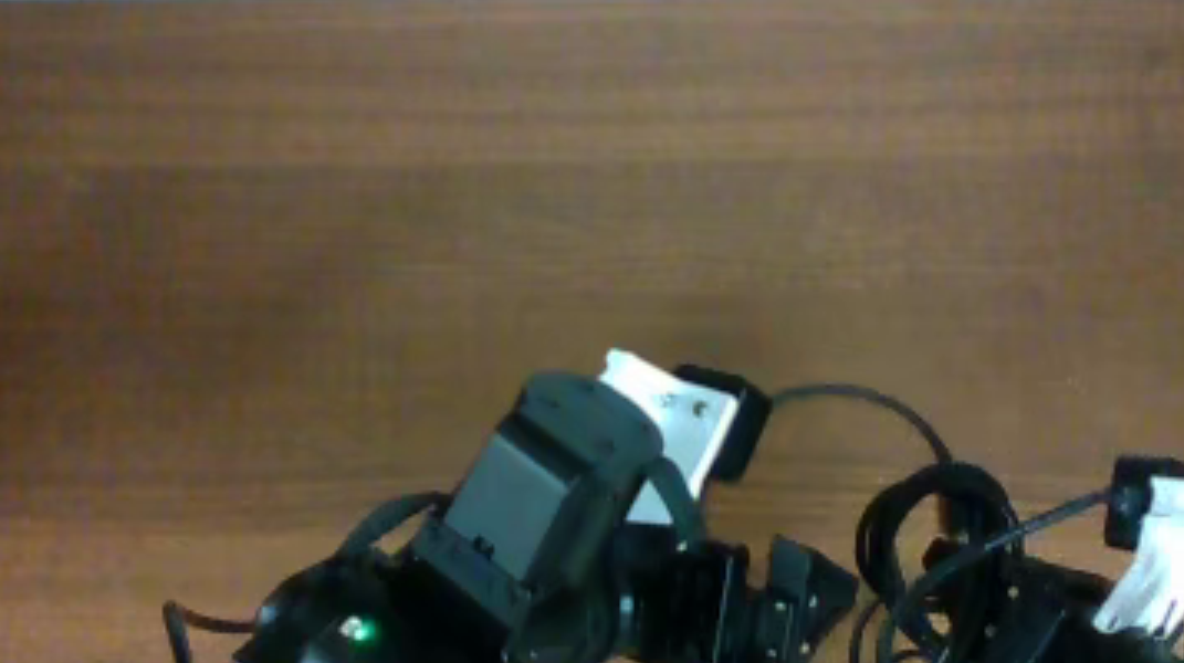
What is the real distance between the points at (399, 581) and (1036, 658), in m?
0.268
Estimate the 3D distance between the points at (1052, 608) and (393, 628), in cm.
28.0
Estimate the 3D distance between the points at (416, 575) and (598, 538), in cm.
6.8
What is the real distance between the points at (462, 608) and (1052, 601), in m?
0.250
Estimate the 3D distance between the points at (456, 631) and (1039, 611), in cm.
24.8
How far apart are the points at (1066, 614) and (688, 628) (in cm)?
15.6
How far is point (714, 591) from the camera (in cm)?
62.1
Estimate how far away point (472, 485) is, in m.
0.530
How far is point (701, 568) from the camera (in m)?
0.625
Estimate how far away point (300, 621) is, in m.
0.510
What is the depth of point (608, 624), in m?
0.603
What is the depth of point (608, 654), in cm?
61.8
